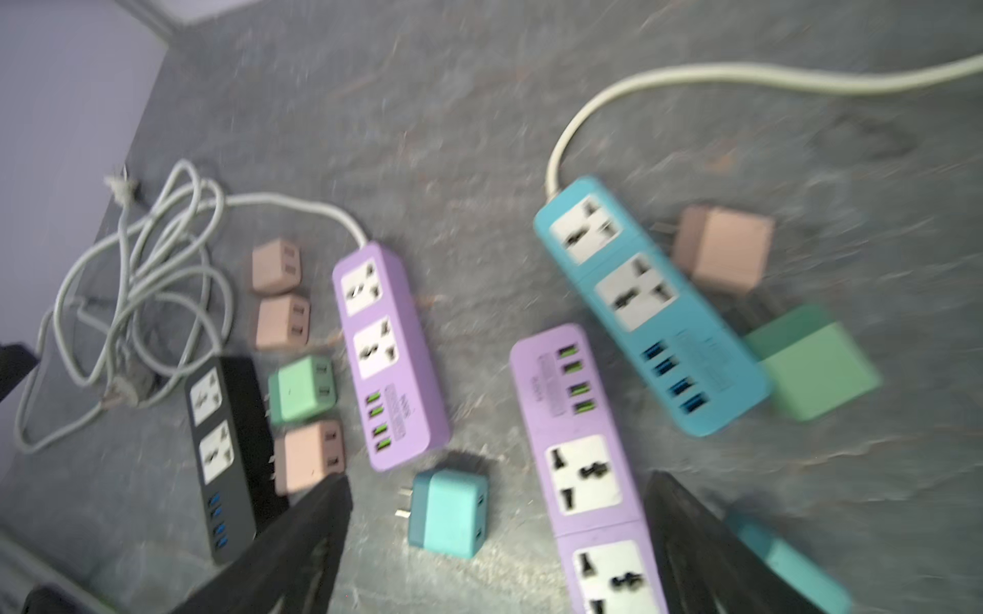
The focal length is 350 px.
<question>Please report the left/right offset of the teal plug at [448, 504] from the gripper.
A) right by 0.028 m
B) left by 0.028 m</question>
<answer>B</answer>
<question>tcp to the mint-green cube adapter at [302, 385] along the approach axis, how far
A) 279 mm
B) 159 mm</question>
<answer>B</answer>
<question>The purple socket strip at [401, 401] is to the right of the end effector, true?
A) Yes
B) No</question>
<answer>B</answer>
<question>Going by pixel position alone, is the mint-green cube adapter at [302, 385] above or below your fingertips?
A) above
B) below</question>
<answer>A</answer>
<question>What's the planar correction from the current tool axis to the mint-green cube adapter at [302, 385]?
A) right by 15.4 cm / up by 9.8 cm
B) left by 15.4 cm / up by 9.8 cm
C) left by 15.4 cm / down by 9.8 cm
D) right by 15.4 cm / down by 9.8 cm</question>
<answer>C</answer>
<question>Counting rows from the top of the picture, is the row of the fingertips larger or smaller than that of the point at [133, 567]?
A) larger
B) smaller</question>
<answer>B</answer>
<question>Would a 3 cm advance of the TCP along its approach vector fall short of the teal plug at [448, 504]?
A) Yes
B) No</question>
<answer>A</answer>
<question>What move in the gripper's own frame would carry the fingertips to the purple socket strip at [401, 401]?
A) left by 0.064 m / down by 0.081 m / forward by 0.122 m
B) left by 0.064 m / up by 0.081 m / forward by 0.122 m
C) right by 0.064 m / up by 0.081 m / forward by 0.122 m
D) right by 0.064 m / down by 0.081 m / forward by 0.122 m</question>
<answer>A</answer>
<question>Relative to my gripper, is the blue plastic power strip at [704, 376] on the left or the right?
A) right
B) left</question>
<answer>A</answer>
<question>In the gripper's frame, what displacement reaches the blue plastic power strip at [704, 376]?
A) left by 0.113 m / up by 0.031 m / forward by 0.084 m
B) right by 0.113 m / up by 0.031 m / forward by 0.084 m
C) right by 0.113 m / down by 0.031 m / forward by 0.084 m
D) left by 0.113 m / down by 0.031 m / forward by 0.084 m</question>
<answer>C</answer>
